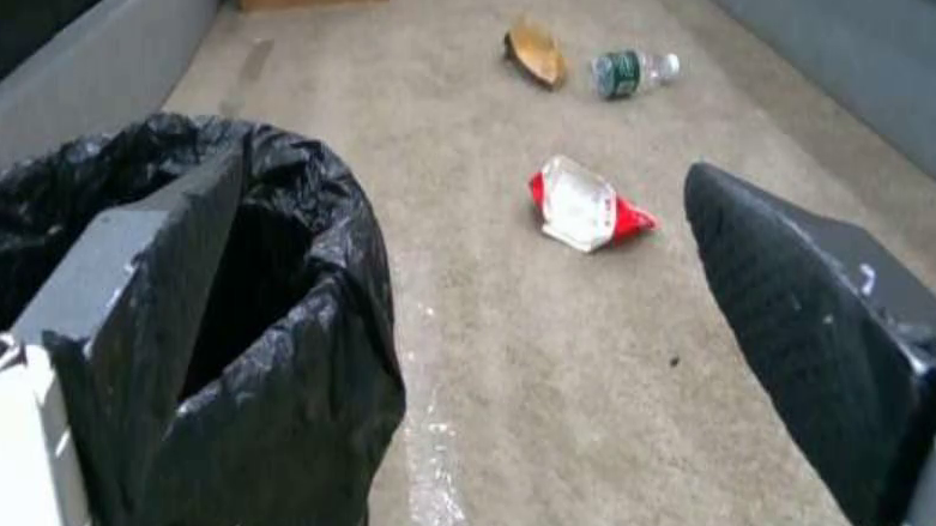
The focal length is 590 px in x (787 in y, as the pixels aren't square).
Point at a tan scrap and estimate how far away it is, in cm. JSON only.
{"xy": [535, 52], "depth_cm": 114.9}
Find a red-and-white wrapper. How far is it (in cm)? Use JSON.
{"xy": [585, 204], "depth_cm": 76.1}
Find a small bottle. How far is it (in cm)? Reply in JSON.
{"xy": [629, 72], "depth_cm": 104.8}
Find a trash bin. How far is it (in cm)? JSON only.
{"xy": [311, 423], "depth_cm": 25.3}
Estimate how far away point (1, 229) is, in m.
0.361
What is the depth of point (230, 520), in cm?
24.0
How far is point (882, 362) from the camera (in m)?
0.082
